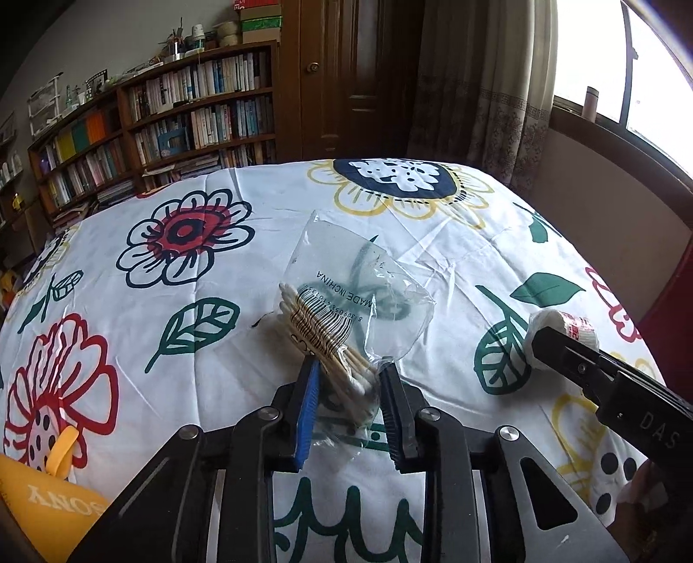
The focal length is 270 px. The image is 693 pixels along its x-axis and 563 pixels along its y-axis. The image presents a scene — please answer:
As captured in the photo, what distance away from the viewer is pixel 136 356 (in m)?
0.124

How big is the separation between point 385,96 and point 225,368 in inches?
68.00

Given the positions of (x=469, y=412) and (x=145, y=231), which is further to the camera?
(x=145, y=231)

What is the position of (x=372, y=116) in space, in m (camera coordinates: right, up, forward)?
(0.153, 1.080, 1.367)

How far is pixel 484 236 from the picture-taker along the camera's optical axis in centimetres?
22.9

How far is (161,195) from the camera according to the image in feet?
0.859

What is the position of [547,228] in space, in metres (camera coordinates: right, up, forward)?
(0.255, 0.083, 0.262)

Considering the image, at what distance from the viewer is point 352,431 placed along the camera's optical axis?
112mm

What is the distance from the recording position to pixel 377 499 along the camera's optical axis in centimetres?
9.1

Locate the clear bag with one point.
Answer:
[346,282]

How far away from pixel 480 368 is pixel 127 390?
0.209m

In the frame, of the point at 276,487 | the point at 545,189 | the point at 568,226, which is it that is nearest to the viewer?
the point at 276,487

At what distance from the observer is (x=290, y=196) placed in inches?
9.97

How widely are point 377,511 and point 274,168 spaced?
0.339 meters

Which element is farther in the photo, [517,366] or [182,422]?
[517,366]

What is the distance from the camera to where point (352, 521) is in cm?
8.3

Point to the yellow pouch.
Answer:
[47,515]

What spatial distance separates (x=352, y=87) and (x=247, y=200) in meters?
1.475

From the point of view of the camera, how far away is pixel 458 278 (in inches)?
7.32
